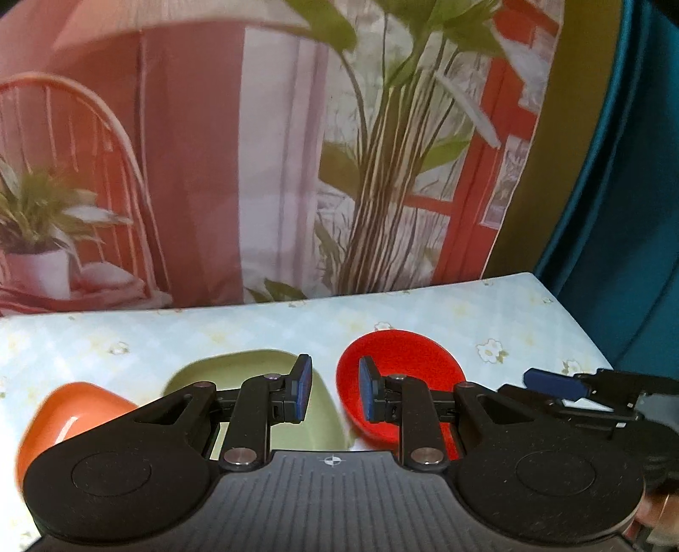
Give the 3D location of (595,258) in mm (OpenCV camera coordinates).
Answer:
(471, -52, 424)

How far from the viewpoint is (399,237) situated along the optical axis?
42.9 centimetres

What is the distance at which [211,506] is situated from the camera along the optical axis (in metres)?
0.04

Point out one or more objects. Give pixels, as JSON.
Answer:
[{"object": "teal curtain", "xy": [627, 191]}]

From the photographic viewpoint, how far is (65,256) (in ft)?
1.07

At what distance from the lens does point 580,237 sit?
0.51 m

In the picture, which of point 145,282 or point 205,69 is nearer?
point 205,69

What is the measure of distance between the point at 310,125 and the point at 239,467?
0.33 m

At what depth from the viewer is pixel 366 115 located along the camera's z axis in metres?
0.31

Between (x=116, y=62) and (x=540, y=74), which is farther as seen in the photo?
(x=540, y=74)

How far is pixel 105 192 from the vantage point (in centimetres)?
29.8

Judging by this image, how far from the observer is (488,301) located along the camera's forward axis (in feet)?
1.43

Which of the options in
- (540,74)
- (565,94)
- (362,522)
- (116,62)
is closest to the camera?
(362,522)

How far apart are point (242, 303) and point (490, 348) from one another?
0.35 metres

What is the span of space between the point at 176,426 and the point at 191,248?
1.186 ft

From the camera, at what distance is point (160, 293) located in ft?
1.38

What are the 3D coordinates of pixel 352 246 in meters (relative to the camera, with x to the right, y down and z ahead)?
(0.027, -0.055, 0.430)

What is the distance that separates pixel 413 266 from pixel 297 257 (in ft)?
0.56
